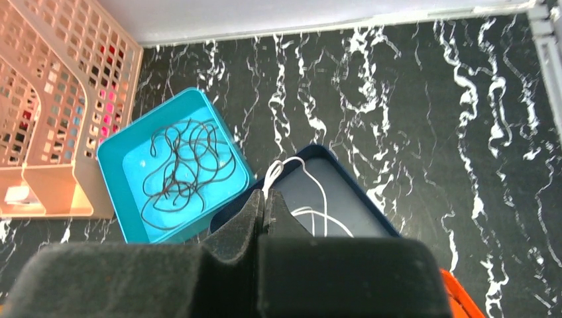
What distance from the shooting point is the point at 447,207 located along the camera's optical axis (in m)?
0.371

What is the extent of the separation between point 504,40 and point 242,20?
0.416m

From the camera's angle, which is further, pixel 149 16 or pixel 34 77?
pixel 149 16

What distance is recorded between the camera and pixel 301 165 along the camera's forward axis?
41.9 centimetres

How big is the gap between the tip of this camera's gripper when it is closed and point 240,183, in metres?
0.284

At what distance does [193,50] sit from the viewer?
20.64 inches

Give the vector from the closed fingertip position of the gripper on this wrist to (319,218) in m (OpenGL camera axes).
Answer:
(0.060, -0.060, -0.243)

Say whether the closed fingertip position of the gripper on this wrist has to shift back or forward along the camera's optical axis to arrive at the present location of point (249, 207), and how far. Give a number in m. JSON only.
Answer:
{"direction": "back", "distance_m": 0.035}

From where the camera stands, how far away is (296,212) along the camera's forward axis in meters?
0.399

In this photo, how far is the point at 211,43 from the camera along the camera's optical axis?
52.2 cm

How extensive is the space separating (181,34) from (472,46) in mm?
491

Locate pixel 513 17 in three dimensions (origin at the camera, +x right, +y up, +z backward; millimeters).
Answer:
(353, 220, -434)

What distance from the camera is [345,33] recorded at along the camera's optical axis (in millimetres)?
477

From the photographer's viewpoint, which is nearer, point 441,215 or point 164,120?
point 441,215

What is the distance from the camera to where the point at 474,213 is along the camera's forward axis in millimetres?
363

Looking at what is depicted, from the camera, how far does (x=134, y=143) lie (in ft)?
1.530

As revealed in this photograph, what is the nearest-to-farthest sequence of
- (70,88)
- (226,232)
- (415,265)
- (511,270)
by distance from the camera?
(415,265), (226,232), (511,270), (70,88)

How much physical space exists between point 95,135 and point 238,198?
249 millimetres

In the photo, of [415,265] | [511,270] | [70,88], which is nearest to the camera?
[415,265]

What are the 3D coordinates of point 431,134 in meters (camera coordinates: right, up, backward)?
(0.211, 0.039, -0.403)

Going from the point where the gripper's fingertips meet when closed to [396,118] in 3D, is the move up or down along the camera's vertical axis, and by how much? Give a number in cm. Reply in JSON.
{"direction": "up", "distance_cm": 8.2}

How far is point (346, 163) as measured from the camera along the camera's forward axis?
41.1 cm

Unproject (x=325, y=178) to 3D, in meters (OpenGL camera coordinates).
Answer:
(0.062, -0.023, -0.408)

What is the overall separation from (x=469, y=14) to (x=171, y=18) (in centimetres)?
49.6

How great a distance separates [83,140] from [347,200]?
38.1 cm

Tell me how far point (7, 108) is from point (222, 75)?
0.342 metres

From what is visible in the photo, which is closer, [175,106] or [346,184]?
[346,184]
